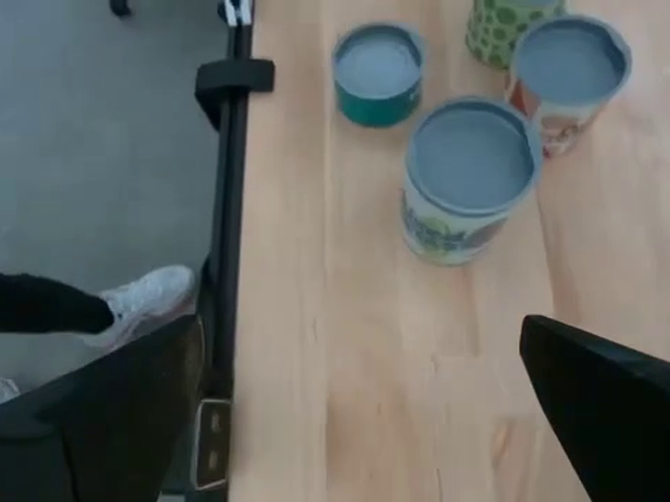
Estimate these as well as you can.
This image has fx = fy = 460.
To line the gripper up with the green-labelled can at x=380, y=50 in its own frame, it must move 7.7 cm up.
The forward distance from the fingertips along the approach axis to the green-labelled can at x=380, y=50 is 24.3 cm.
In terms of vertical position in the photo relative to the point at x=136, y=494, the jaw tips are further up.
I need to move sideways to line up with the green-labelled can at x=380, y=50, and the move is 2.5 cm to the right.
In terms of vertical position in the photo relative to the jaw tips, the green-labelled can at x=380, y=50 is further up.
